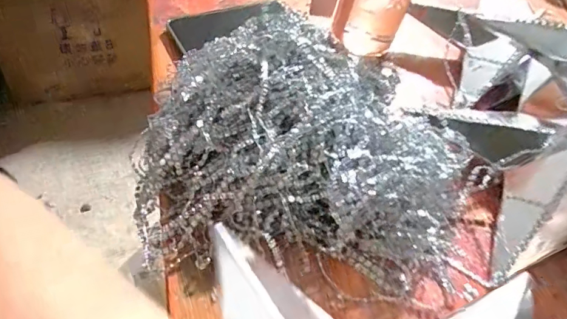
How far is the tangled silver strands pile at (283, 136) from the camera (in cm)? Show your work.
Edge pixels: (141, 155), (472, 155)
Physical span ≈ 24.1 cm
Span in the image = 472 − 141 = 331 px
Focal length ≈ 420 px
Depth = focal length × physical span / span in the image = 420 × 24.1 / 331 = 30.6 cm
